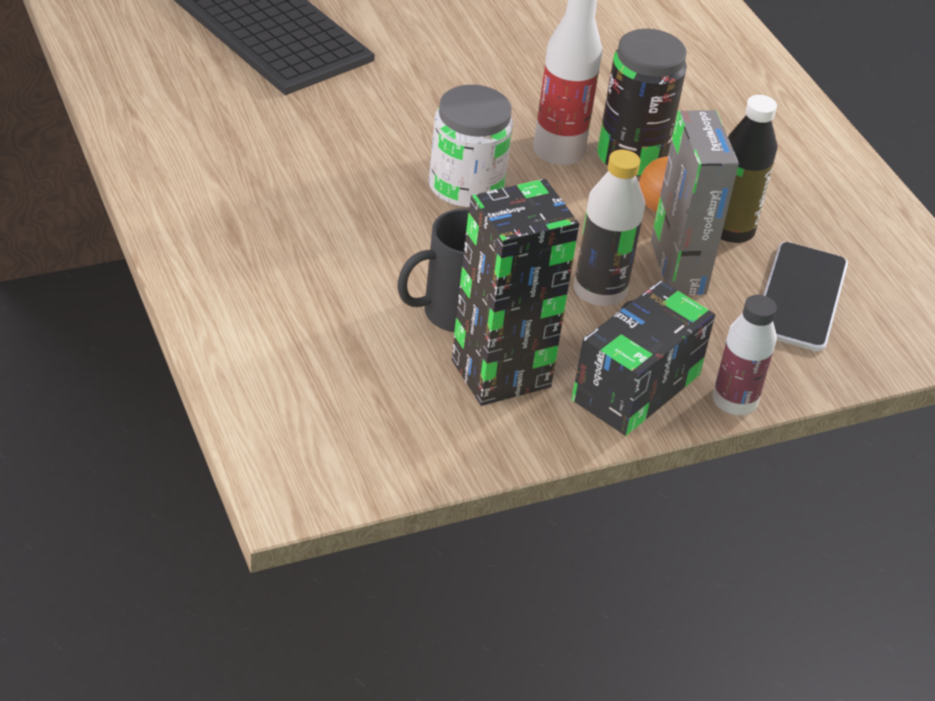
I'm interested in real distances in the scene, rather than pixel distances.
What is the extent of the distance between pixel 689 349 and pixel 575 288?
18.1 centimetres

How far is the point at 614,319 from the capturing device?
173.1cm

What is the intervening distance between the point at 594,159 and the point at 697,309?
14.06 inches

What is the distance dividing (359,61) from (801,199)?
1.774 feet

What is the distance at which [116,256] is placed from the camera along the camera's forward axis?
3.269 metres

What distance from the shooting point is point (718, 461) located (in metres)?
3.045

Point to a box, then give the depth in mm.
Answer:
[513,290], 1654 mm

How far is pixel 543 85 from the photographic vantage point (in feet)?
6.535

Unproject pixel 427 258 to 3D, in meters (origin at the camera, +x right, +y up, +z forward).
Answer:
(-0.039, 0.090, 1.768)

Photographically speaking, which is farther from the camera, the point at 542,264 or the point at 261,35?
the point at 261,35

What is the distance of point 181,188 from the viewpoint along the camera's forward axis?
1.947 meters

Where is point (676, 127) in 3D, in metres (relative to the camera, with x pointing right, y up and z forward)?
(0.213, 0.228, 1.842)

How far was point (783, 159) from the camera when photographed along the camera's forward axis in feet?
6.841

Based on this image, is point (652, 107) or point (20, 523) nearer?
point (652, 107)

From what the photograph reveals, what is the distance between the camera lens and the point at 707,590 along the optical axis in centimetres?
283.9

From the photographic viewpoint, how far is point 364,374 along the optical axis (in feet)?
5.793

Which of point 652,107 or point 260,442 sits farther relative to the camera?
point 652,107

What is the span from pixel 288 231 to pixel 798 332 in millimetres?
543
